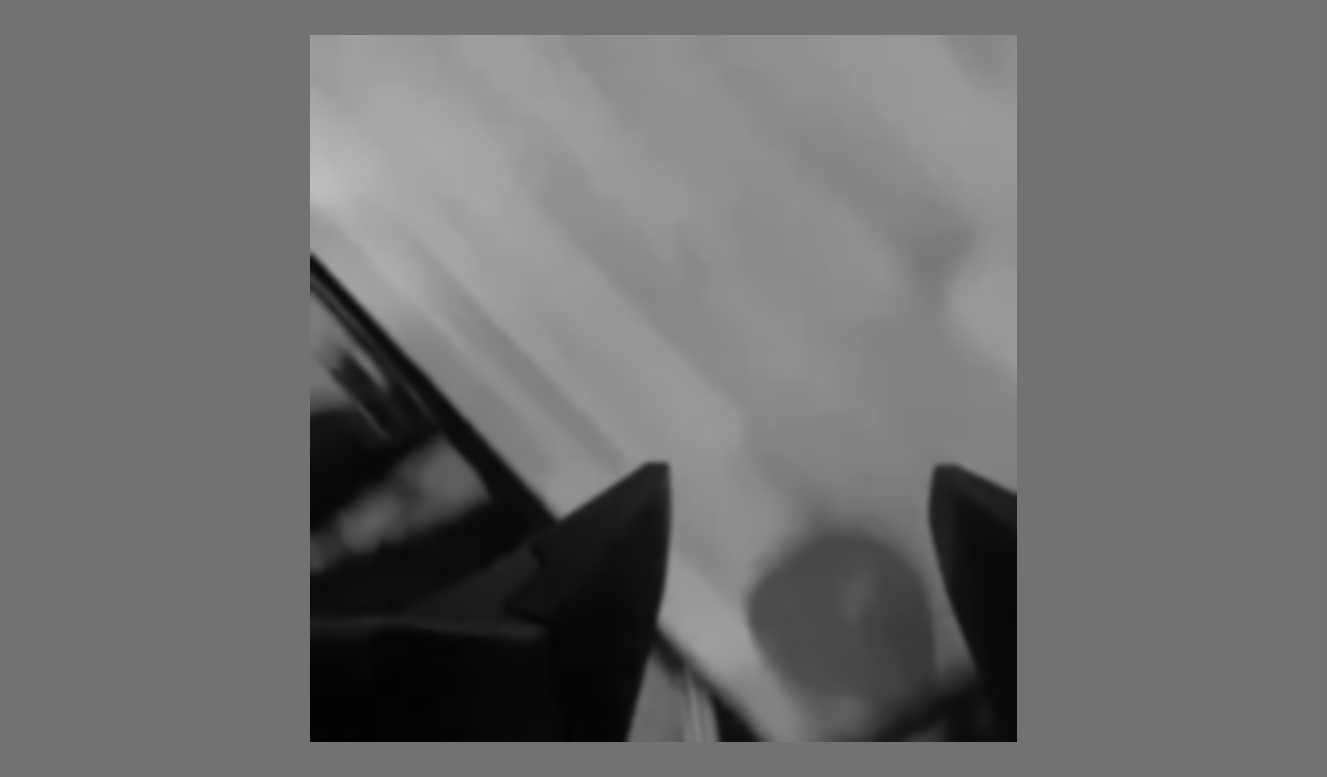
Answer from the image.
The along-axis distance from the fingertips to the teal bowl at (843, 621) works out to 21.3 cm.
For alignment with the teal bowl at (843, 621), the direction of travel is right.
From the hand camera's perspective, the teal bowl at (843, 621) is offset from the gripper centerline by 21.1 cm down.
